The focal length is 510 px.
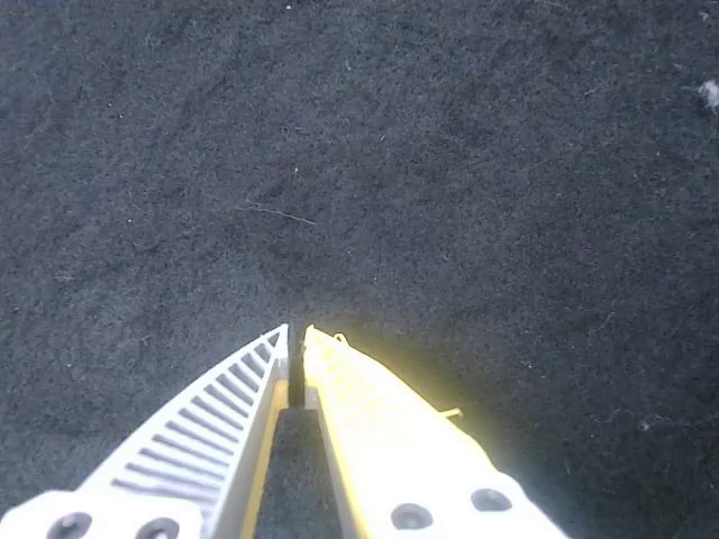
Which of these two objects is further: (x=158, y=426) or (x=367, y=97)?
(x=367, y=97)

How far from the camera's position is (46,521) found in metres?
0.067

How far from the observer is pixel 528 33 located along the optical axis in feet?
0.494

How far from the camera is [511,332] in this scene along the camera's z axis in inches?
5.38

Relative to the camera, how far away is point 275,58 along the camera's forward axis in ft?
0.516

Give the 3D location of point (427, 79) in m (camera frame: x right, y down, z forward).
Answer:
(0.024, -0.054, 0.151)

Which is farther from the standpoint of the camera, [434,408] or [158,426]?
[434,408]

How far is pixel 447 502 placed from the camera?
2.91 inches

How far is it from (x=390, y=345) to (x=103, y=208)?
95 mm

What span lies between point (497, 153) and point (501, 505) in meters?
0.099

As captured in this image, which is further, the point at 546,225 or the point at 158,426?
the point at 546,225

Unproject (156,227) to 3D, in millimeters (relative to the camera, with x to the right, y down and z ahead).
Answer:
(-56, -10, 152)

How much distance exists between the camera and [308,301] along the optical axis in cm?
14.3

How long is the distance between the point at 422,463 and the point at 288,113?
0.109 meters

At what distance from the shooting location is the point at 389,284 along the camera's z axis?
0.466ft

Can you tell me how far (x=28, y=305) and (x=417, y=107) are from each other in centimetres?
12.9

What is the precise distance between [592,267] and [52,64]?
0.176 metres

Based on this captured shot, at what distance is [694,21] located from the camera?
0.146 m

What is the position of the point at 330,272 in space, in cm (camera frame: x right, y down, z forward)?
(-0.5, 0.3, 14.4)

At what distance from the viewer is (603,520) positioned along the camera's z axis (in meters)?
0.127
